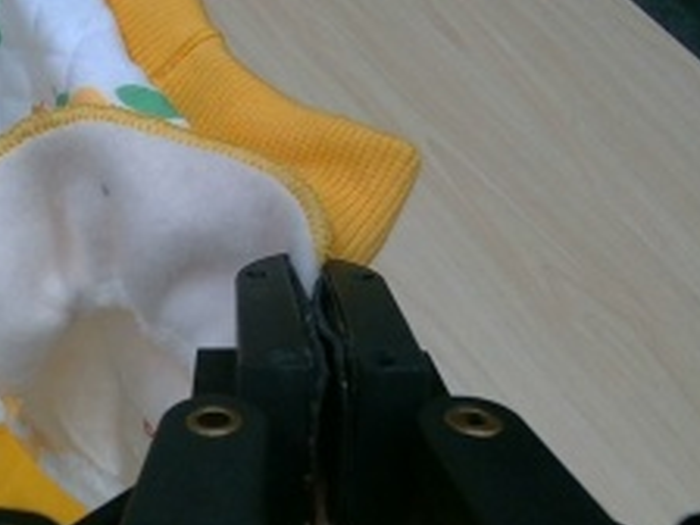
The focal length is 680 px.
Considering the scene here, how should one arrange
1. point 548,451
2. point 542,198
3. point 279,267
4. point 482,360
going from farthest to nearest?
point 542,198, point 482,360, point 279,267, point 548,451

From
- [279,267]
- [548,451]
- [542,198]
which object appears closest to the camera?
[548,451]

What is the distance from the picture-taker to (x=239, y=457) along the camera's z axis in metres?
0.063

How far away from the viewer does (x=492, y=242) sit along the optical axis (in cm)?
29.6

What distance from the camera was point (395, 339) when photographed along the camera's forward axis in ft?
0.265

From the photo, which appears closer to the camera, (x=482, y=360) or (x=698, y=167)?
(x=482, y=360)

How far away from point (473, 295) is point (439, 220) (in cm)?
3.5

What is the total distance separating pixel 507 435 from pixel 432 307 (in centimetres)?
20.3

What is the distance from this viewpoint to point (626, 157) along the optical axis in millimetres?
340

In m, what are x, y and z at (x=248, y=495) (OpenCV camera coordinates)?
(-0.009, 0.020, 0.059)

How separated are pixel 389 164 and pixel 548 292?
204 mm

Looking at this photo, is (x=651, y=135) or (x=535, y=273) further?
(x=651, y=135)

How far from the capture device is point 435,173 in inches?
12.02

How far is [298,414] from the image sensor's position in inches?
2.97

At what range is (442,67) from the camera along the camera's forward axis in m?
0.337

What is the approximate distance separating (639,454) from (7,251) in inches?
9.60

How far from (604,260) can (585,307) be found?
27mm

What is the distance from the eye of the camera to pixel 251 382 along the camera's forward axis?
0.242 feet

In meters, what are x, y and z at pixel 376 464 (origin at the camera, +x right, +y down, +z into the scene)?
(0.003, 0.022, 0.076)

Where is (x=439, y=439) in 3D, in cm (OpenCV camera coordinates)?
(0.8, 1.7, 6.9)

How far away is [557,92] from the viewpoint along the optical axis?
1.147 feet

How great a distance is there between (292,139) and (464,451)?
5.8cm

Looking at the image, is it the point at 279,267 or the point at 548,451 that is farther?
the point at 279,267
